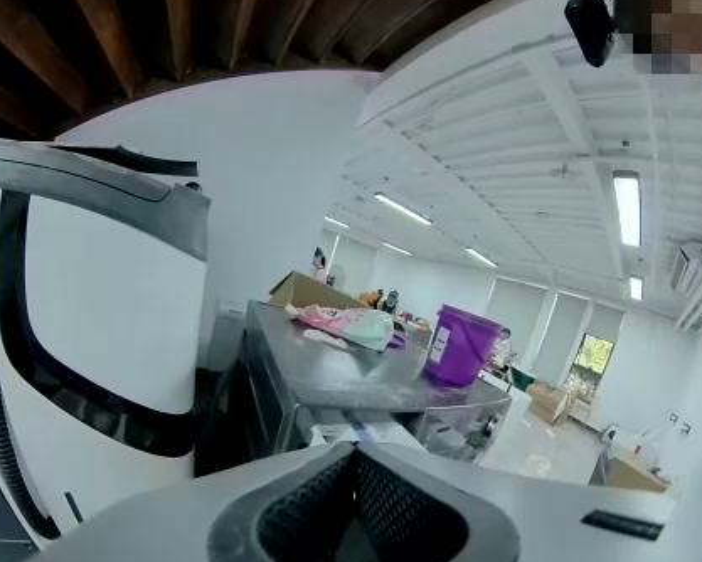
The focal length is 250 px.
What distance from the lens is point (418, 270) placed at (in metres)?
5.462

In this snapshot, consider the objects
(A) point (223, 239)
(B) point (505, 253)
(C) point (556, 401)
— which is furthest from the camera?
(B) point (505, 253)

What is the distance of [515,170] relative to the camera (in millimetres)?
2297

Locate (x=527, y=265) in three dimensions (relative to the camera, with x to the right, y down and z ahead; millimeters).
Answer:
(3604, -409, 4650)

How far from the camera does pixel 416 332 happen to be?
15.445 ft

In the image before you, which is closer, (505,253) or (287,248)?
(287,248)

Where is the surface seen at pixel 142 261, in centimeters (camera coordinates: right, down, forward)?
(-26.7, -3.2, 27.6)

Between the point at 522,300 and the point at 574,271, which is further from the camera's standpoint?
the point at 522,300

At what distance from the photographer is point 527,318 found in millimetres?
4811

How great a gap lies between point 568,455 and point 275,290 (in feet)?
13.884

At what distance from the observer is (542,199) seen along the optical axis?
250.6cm

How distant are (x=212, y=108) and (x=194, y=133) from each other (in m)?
0.180

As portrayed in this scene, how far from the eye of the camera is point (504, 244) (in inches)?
167.08

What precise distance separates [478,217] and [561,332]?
3.234 metres

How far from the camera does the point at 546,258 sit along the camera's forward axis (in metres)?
4.042

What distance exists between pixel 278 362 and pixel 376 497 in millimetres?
310

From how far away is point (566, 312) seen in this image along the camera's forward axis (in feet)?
14.581

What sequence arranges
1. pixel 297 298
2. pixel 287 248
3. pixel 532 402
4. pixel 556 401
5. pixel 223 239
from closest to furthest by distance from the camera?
pixel 297 298 → pixel 223 239 → pixel 287 248 → pixel 556 401 → pixel 532 402

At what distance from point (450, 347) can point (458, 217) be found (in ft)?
13.123

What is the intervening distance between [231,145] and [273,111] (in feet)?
1.101

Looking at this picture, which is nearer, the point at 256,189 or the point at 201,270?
the point at 201,270

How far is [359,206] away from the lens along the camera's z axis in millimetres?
4782

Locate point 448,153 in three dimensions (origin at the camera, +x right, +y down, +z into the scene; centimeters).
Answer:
(103.5, -138.4, 255.2)
